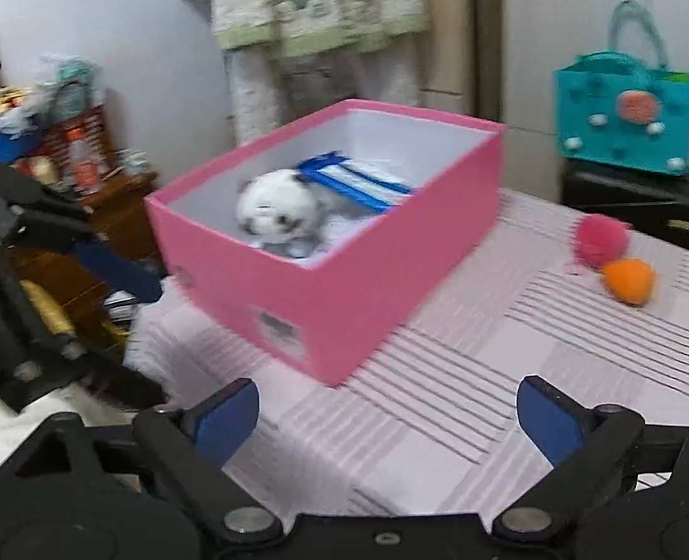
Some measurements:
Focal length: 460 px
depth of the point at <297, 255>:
48.1 centimeters.
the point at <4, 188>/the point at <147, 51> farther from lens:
The point at <147, 51>.
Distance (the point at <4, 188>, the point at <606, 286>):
47.2 centimeters.
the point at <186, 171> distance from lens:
165.1 centimeters.
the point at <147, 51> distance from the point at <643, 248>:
153.8 centimeters.
